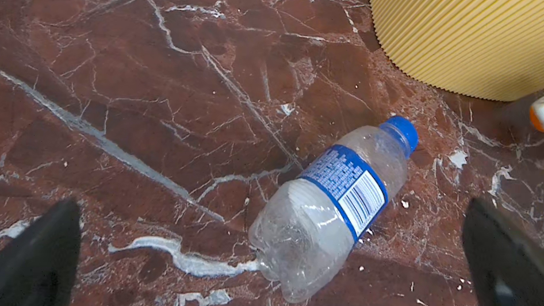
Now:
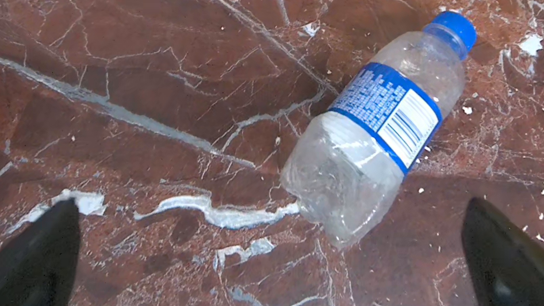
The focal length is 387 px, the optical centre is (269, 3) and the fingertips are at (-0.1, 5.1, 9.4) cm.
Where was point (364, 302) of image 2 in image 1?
out of view
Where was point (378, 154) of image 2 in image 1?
[336, 219]
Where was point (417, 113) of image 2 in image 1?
[370, 192]
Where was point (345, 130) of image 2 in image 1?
[311, 195]
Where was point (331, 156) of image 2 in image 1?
[296, 216]
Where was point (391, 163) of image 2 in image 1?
[345, 230]
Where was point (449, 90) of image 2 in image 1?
[396, 179]
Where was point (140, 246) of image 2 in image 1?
[109, 278]
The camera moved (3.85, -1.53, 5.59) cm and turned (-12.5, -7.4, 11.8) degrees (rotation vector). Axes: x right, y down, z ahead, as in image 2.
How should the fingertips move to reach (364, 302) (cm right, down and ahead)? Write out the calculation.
Match in image 1: out of view, so can't triangulate
Estimated depth ~ 22.7 cm
Right of the camera ~ 5.6 cm
Down from the camera ~ 16.4 cm
Offset = (right, down, depth) - fingertips = (5.6, 16.4, 22.7) - (-0.1, 5.1, 9.4) = (5.7, 11.3, 13.3) cm
If I closed now, would that point be between the fingertips? no
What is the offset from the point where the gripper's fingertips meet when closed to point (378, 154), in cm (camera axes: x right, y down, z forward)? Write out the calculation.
Match in image 1: (336, 219)
Lens distortion: small, but non-square pixels can throw off triangulation
Estimated depth ~ 20.6 cm
Right of the camera ~ 5.8 cm
Down from the camera ~ 7.5 cm
Offset = (right, down, depth) - fingertips = (5.8, 7.5, 20.6) - (-0.1, 5.1, 9.4) = (5.9, 2.4, 11.2) cm
If I closed now, would that point be between the fingertips? no
